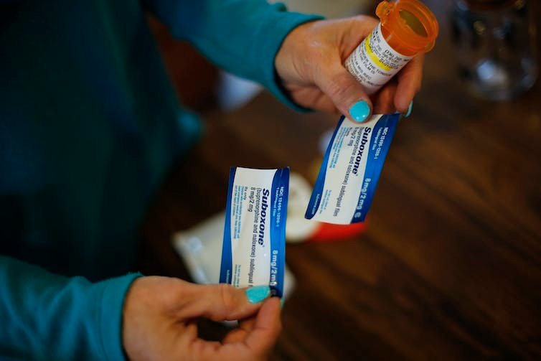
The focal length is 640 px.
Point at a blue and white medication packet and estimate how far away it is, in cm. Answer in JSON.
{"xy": [255, 228], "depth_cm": 43.2}
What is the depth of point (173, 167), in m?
0.643
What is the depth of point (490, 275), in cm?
50.2
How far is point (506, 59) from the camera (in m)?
0.629
